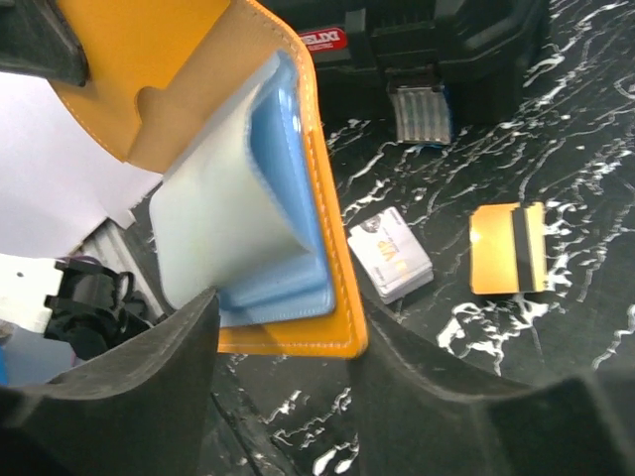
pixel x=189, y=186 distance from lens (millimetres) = 143
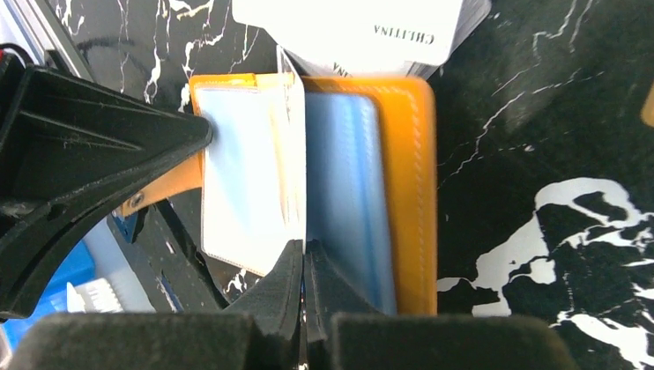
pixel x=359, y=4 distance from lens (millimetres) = 106
